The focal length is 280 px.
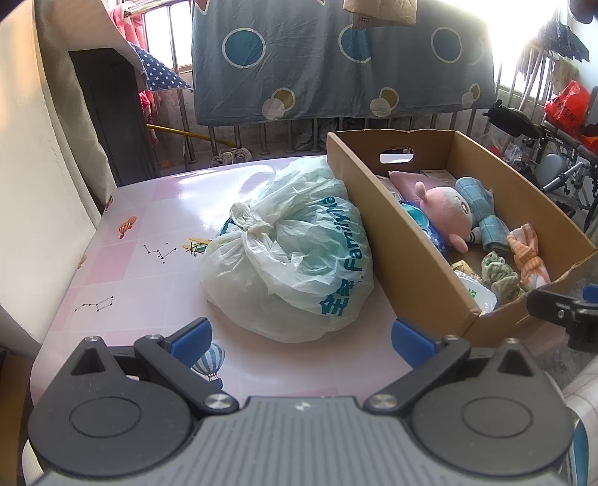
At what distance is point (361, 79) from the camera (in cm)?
119.9

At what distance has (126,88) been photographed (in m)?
0.60

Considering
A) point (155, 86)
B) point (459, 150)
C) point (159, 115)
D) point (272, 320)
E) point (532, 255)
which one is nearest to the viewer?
point (272, 320)

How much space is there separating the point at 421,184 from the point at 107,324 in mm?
484

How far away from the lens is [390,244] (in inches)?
11.40

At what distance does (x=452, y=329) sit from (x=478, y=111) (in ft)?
5.78

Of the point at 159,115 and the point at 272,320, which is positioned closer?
the point at 272,320

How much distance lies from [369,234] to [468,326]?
182mm

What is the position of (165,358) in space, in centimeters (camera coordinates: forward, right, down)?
(7.7, -4.4, 3.3)

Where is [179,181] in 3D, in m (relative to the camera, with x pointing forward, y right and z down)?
(0.554, -0.272, -0.160)

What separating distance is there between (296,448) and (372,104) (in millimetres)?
1547

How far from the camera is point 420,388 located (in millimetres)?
64

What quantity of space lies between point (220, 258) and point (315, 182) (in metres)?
0.14

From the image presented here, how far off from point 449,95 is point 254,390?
5.499 ft

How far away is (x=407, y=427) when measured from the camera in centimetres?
5.0

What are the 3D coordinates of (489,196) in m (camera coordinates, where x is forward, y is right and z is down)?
(0.410, 0.329, -0.104)

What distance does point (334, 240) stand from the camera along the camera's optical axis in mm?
289

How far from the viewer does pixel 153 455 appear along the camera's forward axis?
0.04 m

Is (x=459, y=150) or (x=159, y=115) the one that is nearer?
(x=459, y=150)

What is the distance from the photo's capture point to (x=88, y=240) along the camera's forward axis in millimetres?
436

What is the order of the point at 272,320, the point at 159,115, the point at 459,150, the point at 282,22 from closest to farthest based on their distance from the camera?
the point at 272,320
the point at 459,150
the point at 282,22
the point at 159,115

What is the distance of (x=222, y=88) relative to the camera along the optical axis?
1.17 metres

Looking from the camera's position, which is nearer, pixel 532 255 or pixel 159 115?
pixel 532 255
